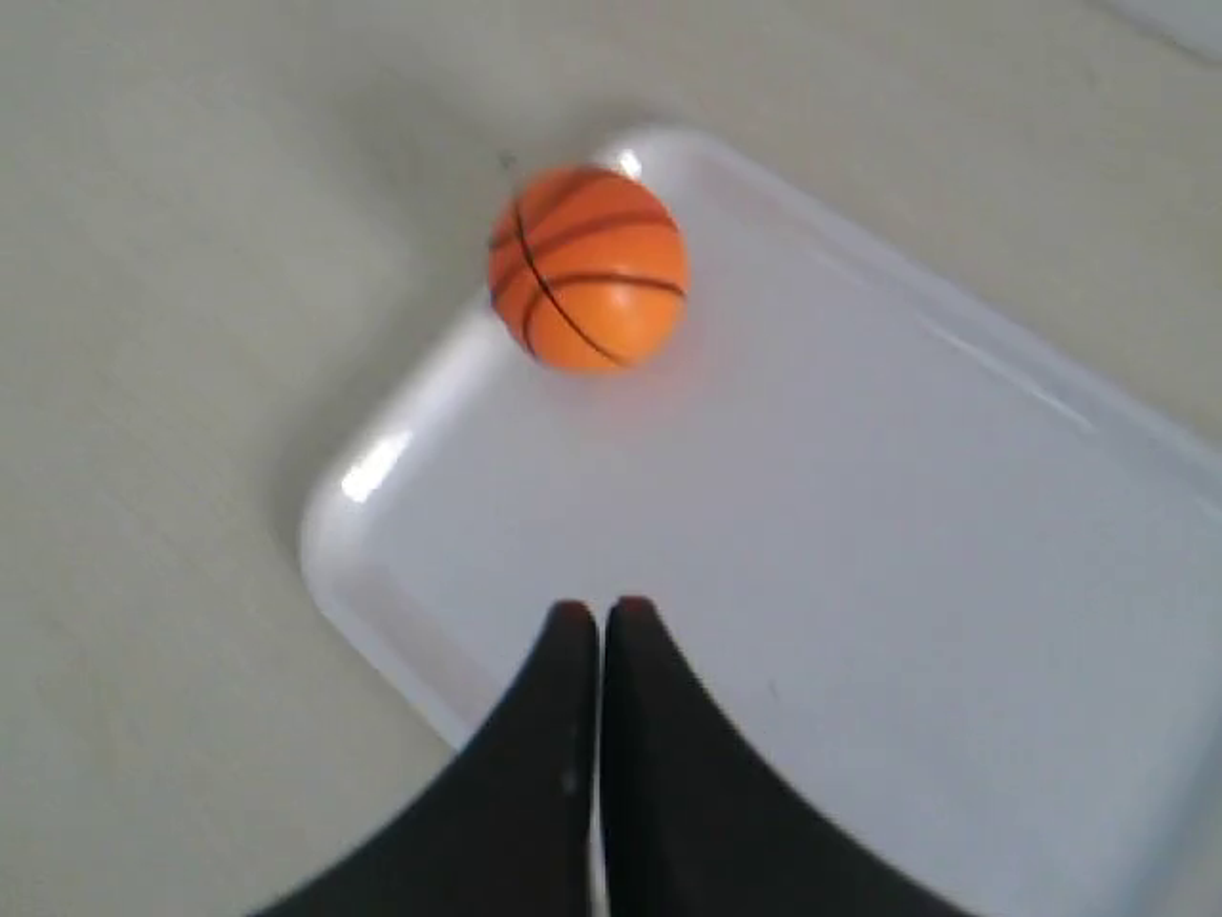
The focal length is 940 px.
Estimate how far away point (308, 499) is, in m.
0.303
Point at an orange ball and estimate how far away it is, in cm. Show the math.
Position in the image: (587, 264)
Endpoints: (581, 167), (596, 373)
Apparent size = sqrt((596 - 581)**2 + (373 - 167)**2) = 207 px
Physical size ~ 5.8 cm
Distance from the camera = focal length * physical size / apparent size = 940 * 5.8 / 207 = 26.3 cm
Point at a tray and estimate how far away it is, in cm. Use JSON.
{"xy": [860, 497], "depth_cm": 27.9}
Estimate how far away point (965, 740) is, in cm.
25.4
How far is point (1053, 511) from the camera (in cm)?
27.1
